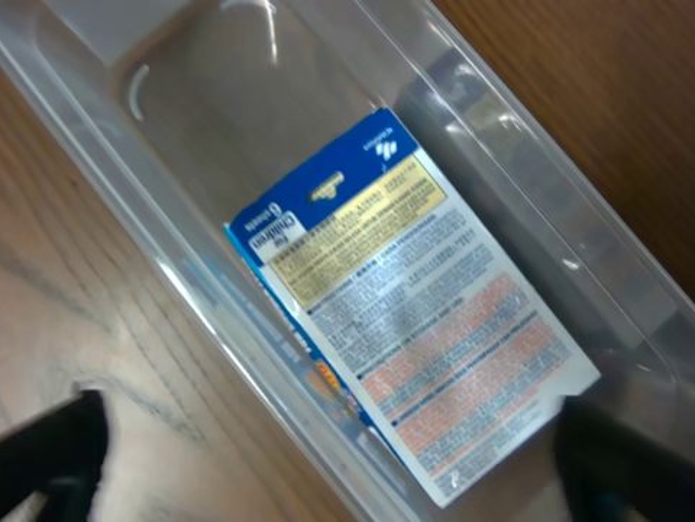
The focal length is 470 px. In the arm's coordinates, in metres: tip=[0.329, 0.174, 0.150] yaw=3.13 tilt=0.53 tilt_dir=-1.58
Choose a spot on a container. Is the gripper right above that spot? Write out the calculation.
Container: pixel (187, 93)
Going straight down, the gripper lands at: (332, 358)
Gap right in the image: about -0.083 m
Gap up in the image: about 0.145 m
Image right, in the arm's axes = (cos(yaw), sin(yaw)) = (cos(3.13), sin(3.13)) = (-1.000, 0.012)
Image up, in the arm's axes = (-sin(yaw), cos(yaw)) = (-0.012, -1.000)
Move = gap right * image right + gap up * image up = -0.083 * (-1.000, 0.012) + 0.145 * (-0.012, -1.000) = (0.081, -0.146) m
Goal = tip + move = (0.329, 0.174) + (0.081, -0.146) = (0.410, 0.028) m
Length of the move = sqrt(0.081^2 + (-0.146)^2) = 0.167 m
Lined up (within 0.02 m)? 0.167 >= 0.02, so no
